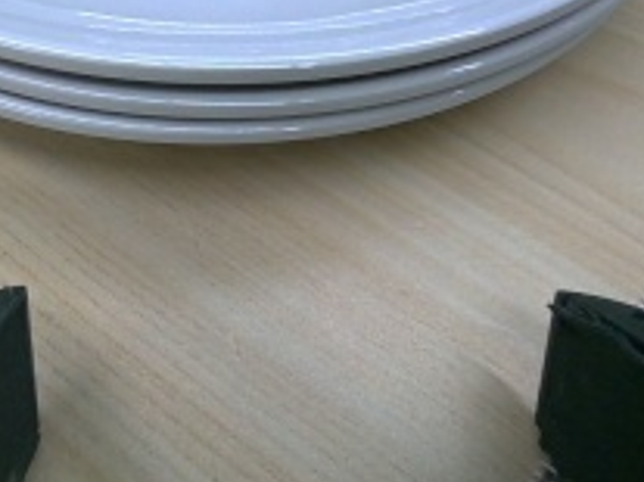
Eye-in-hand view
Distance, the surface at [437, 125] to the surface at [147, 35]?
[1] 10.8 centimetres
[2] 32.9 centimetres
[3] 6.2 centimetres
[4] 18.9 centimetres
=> 3
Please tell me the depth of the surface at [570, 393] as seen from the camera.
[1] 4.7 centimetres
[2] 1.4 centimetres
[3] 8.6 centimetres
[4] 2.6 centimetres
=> 3
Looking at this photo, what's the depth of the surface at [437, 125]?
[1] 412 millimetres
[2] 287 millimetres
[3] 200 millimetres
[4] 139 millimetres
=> 4
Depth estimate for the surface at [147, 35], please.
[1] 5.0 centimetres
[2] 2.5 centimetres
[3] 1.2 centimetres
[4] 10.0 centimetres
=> 4
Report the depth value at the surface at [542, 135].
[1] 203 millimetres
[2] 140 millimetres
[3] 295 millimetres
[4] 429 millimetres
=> 2
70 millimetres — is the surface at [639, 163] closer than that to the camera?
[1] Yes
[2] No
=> 2
